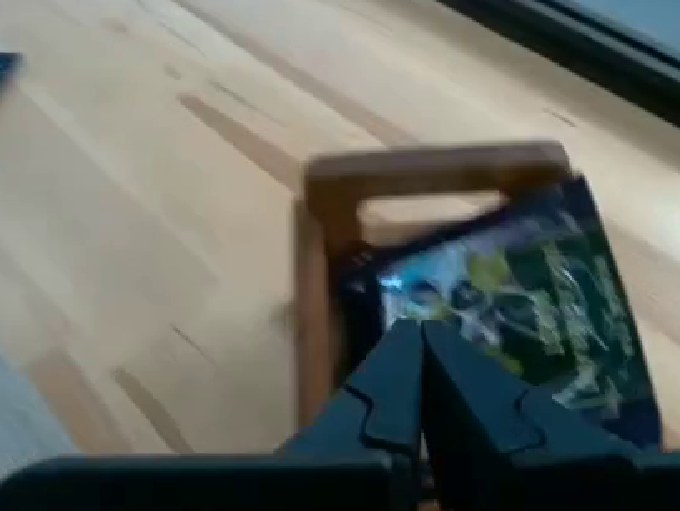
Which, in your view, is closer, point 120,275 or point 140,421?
point 140,421

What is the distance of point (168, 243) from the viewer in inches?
8.11

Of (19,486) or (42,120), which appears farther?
(42,120)

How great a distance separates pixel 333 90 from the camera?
0.25 meters

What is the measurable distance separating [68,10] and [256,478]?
32.2cm

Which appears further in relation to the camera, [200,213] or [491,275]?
[200,213]

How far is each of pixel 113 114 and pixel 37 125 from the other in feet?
0.11

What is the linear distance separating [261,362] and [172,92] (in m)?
0.14

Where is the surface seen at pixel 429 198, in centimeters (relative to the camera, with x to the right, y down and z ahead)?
(3.6, -2.2, 21.2)

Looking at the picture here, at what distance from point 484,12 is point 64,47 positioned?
0.21 meters

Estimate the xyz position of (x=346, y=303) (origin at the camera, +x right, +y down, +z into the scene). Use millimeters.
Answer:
(2, 13, 143)

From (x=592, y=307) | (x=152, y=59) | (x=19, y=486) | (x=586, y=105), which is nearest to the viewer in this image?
(x=19, y=486)

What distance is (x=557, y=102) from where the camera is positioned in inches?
9.49

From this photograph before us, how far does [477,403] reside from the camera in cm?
7.0

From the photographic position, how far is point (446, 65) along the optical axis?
25.7cm

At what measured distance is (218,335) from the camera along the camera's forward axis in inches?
7.29

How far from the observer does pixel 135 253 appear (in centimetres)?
20.4

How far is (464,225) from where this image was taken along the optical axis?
0.14m

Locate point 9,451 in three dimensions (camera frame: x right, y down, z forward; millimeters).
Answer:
(-98, 58, 167)

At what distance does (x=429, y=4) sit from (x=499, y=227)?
0.20 meters

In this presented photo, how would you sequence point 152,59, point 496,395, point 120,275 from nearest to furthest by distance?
point 496,395 → point 120,275 → point 152,59

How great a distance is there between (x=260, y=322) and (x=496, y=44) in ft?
0.60

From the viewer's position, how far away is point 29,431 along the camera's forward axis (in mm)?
170
